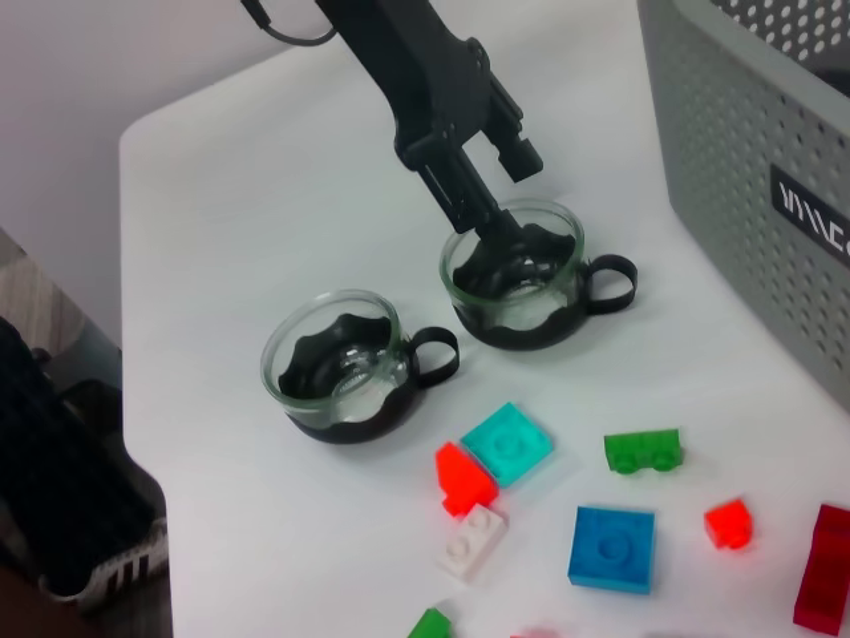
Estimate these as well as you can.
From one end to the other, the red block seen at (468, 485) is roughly three centimetres.
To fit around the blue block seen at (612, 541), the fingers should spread three centimetres.
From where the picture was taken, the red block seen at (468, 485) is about thirty-seven centimetres away.
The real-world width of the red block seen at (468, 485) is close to two centimetres.
